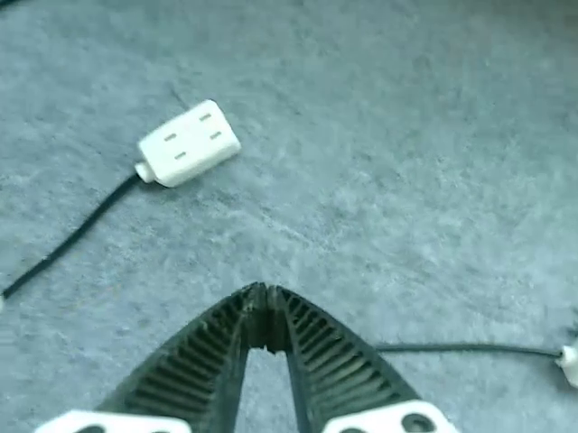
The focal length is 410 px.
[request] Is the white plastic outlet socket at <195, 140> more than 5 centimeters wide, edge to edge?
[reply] No.
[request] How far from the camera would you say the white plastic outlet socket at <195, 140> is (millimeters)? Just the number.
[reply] 219
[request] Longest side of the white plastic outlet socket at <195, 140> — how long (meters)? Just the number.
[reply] 0.057
